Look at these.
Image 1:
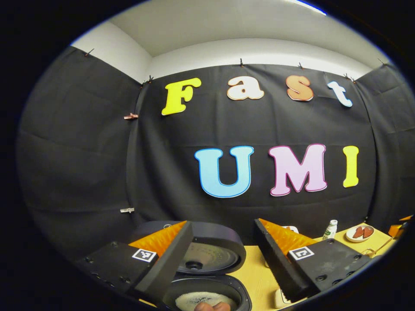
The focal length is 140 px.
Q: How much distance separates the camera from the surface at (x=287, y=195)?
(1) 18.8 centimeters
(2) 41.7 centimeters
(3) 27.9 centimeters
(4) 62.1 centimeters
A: 4
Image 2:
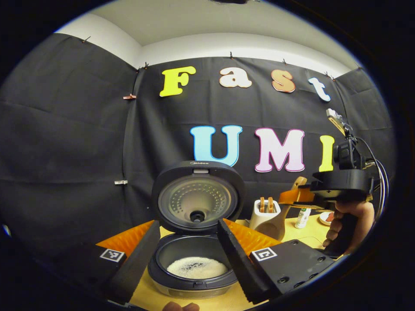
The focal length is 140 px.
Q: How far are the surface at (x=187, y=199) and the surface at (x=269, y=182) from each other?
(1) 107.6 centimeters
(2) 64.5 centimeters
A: 2
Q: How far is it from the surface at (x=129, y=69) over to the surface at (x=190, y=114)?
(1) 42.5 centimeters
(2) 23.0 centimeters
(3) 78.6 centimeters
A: 3
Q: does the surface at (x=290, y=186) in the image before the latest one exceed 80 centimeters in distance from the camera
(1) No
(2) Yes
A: 1
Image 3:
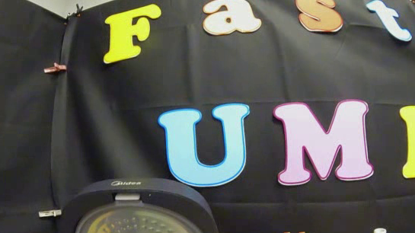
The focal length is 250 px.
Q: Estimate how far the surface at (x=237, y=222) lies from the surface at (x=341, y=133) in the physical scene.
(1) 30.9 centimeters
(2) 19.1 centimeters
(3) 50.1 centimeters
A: 3
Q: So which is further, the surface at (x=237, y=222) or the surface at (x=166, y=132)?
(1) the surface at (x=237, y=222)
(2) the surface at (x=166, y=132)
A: 2
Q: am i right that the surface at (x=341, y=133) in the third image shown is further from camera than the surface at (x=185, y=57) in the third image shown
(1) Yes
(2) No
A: 2
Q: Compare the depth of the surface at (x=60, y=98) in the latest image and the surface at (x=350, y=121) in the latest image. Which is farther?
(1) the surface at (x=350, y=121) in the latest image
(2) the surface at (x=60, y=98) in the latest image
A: 2
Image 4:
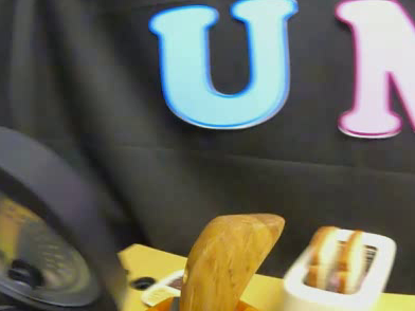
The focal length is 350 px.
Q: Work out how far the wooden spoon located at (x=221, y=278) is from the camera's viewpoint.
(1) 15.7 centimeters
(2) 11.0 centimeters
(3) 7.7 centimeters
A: 2
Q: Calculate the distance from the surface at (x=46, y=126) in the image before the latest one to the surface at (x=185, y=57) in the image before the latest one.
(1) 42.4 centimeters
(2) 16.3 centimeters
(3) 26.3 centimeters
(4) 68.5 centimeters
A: 4
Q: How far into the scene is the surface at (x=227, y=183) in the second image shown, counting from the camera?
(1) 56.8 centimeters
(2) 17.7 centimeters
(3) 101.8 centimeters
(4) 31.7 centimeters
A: 4
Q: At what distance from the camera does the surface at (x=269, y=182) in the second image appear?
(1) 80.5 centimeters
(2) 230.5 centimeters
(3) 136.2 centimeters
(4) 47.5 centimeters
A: 1
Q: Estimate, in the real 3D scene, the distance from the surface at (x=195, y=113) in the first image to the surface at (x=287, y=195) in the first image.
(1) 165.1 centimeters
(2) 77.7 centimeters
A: 2
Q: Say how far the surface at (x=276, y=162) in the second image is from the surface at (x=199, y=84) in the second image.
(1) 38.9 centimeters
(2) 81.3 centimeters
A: 2
